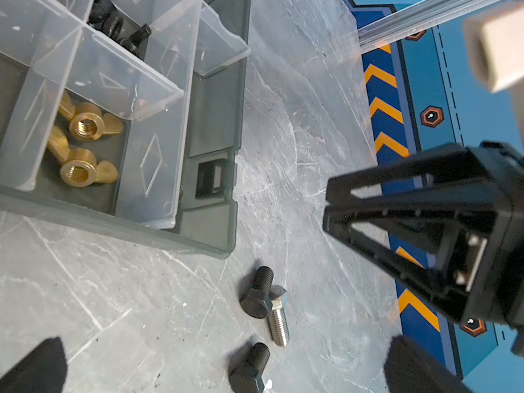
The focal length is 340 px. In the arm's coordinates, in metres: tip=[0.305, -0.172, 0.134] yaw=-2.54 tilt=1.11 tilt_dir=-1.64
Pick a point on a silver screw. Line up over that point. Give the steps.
Silver screw: at (277, 324)
Where the gripper would land: (33, 326)
Gap right in the picture ≈ 0.209 m
Gap up in the picture ≈ -0.016 m
Picture right, in the arm's axes = (cos(yaw), sin(yaw)) = (cos(-2.54), sin(-2.54)) = (-0.824, -0.566)
Picture up, in the arm's axes = (-sin(yaw), cos(yaw)) = (0.566, -0.824)
Move = gap right × picture right + gap up × picture up = 0.209 × (-0.824, -0.566) + (-0.016) × (0.566, -0.824) = (-0.181, -0.105) m
Target = tip + move = (0.305, -0.172) + (-0.181, -0.105) = (0.124, -0.277) m
Distance to move = √((-0.181)² + (-0.105)²) = 0.209 m
Lined up before moving (within 0.02 m)? 0.209 ≥ 0.02, so no
